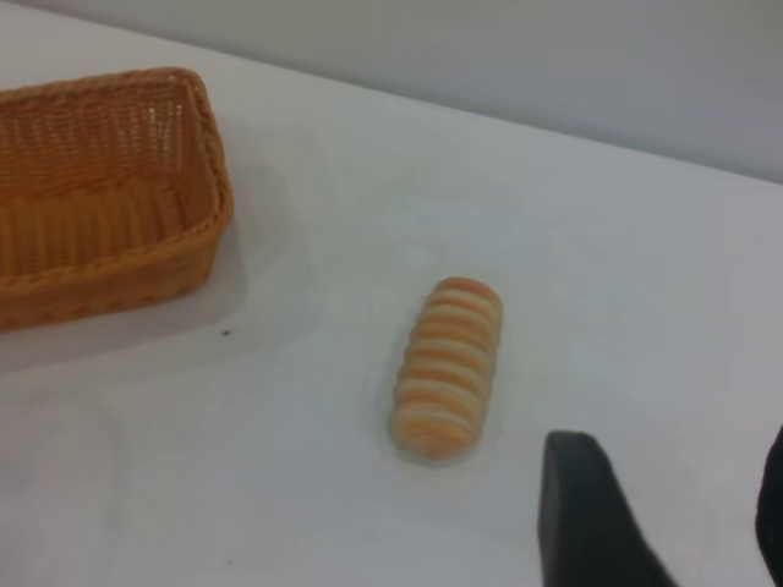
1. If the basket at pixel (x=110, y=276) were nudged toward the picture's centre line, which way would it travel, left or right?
Right.
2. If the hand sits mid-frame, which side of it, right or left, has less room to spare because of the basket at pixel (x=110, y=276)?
Left.
